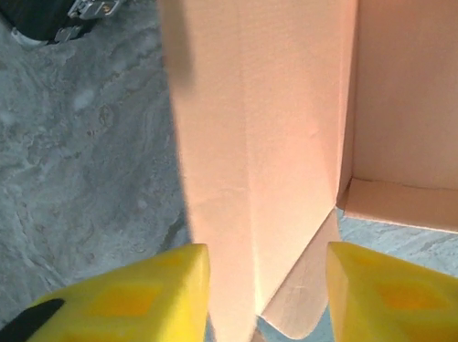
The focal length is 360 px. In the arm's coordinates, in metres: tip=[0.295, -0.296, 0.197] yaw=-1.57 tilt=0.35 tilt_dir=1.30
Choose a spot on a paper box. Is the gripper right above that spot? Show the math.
Paper box: pixel (379, 91)
Going straight down, the gripper lands at: (344, 107)
Error right in the picture ~ 0.019 m
Error up in the picture ~ 0.005 m
Picture right, in the arm's axes = (cos(yaw), sin(yaw)) = (cos(-1.57), sin(-1.57)) = (0.001, -1.000)
Picture up, in the arm's axes = (-sin(yaw), cos(yaw)) = (1.000, 0.001)
Move = error right * picture right + error up * picture up = 0.019 * (0.001, -1.000) + 0.005 * (1.000, 0.001) = (0.005, -0.019) m
Target = tip + move = (0.295, -0.296) + (0.005, -0.019) = (0.300, -0.315) m
Distance to move = sqrt(0.005**2 + (-0.019)**2) = 0.01965 m
Lined up (within 0.02 m)? 0.01965 < 0.02, so yes
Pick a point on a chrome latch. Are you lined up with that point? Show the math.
Chrome latch: pixel (95, 4)
Going straight down, the gripper lands at: (344, 107)
Error right in the picture ~ -0.167 m
Error up in the picture ~ 0.062 m
Picture right, in the arm's axes = (cos(yaw), sin(yaw)) = (cos(-1.57), sin(-1.57)) = (0.001, -1.000)
Picture up, in the arm's axes = (-sin(yaw), cos(yaw)) = (1.000, 0.001)
Move = error right * picture right + error up * picture up = -0.167 * (0.001, -1.000) + 0.062 * (1.000, 0.001) = (0.062, 0.167) m
Target = tip + move = (0.295, -0.296) + (0.062, 0.167) = (0.357, -0.129) m
Distance to move = sqrt(0.062**2 + 0.167**2) = 0.178 m
Lined up (within 0.02 m)? 0.178 >= 0.02, so no
